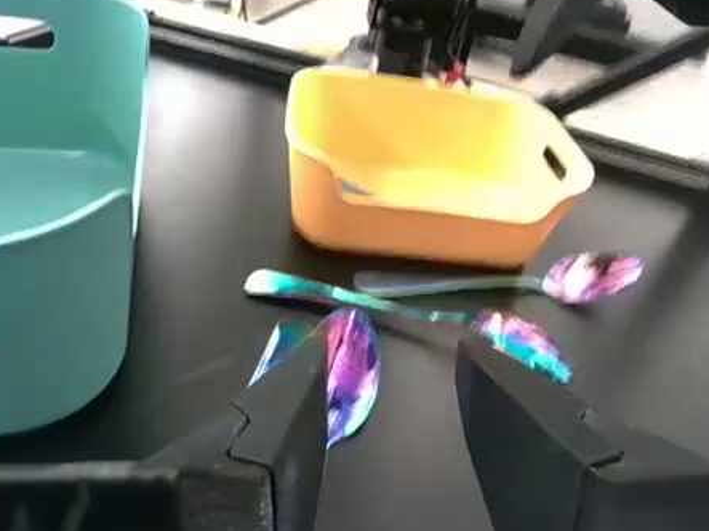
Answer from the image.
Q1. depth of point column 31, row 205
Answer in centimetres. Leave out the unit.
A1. 33

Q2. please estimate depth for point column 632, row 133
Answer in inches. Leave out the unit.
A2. 24

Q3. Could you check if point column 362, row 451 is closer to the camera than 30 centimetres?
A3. yes

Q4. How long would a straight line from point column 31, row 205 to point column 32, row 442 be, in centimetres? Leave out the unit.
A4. 18

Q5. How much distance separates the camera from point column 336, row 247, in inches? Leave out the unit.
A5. 14

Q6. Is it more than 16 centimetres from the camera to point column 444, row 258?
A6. yes

